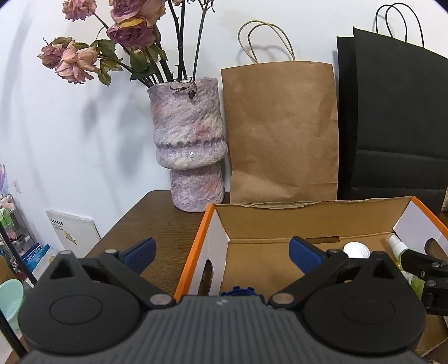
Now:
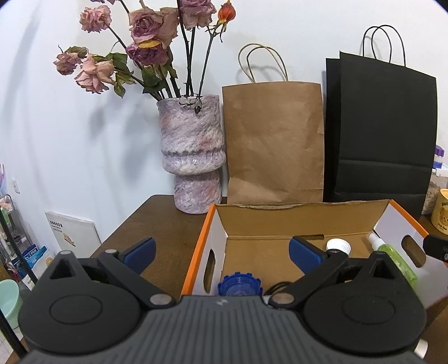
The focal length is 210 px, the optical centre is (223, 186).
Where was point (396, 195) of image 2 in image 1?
[419, 190]
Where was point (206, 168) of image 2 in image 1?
[204, 161]
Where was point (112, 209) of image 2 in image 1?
[111, 206]
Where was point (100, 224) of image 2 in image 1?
[99, 222]
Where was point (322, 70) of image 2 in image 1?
[332, 50]
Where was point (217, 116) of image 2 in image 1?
[216, 101]
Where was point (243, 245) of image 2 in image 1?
[247, 250]
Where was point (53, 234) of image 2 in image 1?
[54, 232]
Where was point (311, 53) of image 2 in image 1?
[319, 31]
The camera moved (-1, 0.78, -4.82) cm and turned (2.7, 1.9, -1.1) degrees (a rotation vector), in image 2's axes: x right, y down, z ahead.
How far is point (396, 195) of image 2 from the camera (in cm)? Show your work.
Same point in image 1: (419, 190)
Lens distortion: too large to triangulate
Depth ~ 31.7 cm
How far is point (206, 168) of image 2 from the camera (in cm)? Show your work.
Same point in image 1: (204, 161)
Lens distortion: small
With the camera's turn undone = (204, 161) rotated by (-2.7, -1.9, 1.1) degrees = (197, 170)
Shift in x = 197 - 206 = -9 px, too small to triangulate
Depth ~ 38.3 cm
